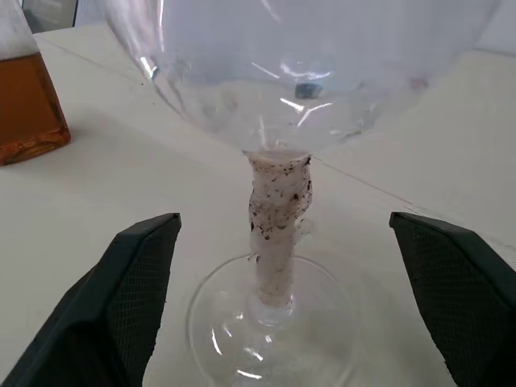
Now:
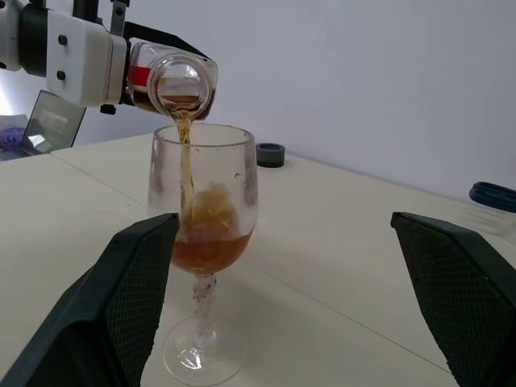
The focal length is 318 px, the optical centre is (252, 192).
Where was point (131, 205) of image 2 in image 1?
[135, 91]
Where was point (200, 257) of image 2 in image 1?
moved
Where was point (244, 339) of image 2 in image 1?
[346, 303]
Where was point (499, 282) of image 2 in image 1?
on the gripper
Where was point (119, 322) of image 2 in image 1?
on the gripper
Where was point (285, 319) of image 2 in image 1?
hidden
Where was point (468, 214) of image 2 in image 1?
out of view
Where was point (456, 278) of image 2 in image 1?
on the gripper
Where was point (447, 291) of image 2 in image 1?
on the gripper
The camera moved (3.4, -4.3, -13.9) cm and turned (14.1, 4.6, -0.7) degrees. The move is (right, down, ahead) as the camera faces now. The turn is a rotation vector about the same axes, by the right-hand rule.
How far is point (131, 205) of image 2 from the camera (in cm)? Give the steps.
In image 1: (135, 91)
Lens distortion: small
Corrected for the turn = (135, 91) rotated by (-14.1, -4.6, 0.7) degrees = (112, 169)
Disparity in y = 169 - 205 = -36 px
Pixels from centre = 169 - 192 = -23 px
Depth = (focal length * move down - pixels from centre * move ahead) / disparity = (318 * (-4.3) - (-23) * (-13.9)) / (-36) = (-1367.4 - 319.7) / (-36) = -1687.1 / (-36) = 46.9 cm
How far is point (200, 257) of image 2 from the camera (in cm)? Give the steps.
In image 1: it moved, so can't triangulate
Depth by eye: about 18.2 cm
